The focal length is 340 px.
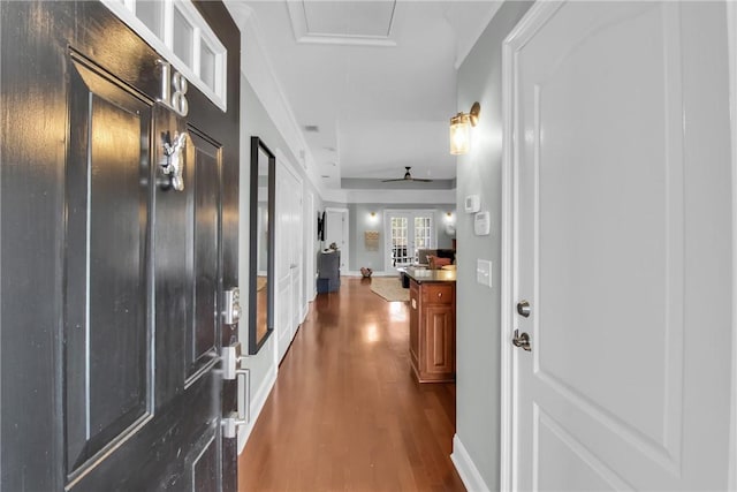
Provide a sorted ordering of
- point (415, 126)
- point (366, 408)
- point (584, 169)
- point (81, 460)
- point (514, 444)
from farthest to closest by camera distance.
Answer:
point (415, 126), point (366, 408), point (514, 444), point (584, 169), point (81, 460)

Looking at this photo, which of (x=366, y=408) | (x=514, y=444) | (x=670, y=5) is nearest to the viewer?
(x=670, y=5)

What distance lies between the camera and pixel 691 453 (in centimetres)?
67

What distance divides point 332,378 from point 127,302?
270cm

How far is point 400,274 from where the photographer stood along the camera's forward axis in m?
9.81

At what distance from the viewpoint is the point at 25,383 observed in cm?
40

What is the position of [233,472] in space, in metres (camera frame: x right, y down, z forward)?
(-0.41, 0.68, 1.02)

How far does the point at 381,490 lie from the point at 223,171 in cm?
171

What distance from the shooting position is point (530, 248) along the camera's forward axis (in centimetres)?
121

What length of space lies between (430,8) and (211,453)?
223cm

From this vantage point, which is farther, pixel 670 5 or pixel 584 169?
pixel 584 169

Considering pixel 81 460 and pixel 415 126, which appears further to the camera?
pixel 415 126

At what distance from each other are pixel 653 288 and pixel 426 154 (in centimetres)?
585

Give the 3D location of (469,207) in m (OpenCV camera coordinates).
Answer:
(0.51, -0.19, 1.72)

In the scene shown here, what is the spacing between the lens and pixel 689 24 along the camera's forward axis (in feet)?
2.18

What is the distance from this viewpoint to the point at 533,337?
1.19 meters

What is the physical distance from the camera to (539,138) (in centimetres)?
115

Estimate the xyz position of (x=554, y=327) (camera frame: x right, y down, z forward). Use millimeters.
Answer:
(591, 260, 1076)

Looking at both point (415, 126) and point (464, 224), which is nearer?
point (464, 224)

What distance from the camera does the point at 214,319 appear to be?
89 cm

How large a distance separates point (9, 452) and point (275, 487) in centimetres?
169

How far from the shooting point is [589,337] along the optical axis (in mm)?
931

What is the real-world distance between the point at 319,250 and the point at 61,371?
7.71 meters
